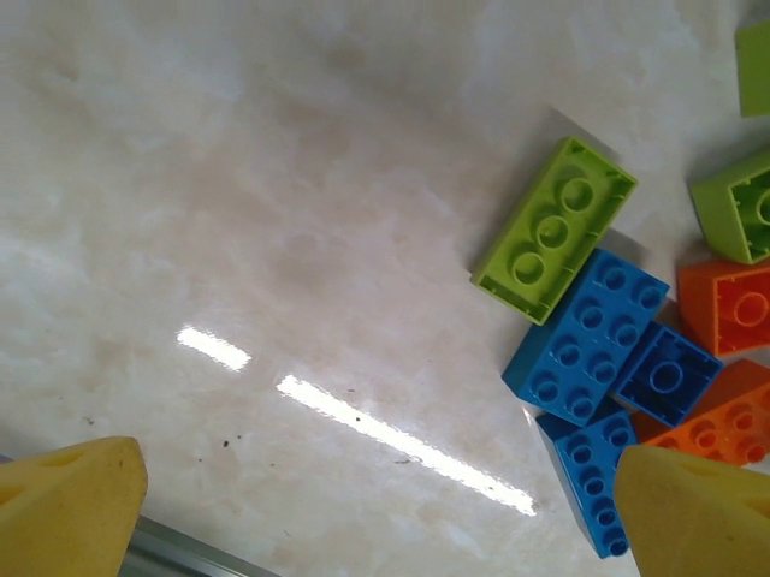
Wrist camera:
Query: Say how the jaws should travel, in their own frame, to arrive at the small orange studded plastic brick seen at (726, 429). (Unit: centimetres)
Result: It's 14.0 cm right, 6.1 cm down and 7.8 cm forward.
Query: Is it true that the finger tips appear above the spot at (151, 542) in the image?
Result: Yes.
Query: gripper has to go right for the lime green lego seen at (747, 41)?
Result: yes
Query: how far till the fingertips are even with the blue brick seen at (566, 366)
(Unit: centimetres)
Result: Looks like 7.7 cm.
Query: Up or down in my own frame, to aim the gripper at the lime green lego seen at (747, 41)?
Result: To aim directly at the lime green lego seen at (747, 41), the end effector must shift, in its own frame, up.
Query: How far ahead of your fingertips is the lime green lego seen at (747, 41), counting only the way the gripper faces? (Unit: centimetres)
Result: 12.7 cm from the fingertips.
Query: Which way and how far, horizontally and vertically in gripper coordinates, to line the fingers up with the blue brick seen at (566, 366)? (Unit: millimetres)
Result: To line the gripper up with the blue brick seen at (566, 366) in its own frame, it should move 69 mm right and 29 mm down.
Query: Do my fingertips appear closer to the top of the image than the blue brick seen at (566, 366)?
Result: No.
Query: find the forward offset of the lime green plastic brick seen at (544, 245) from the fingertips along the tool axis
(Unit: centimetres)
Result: Looks like 9.9 cm.
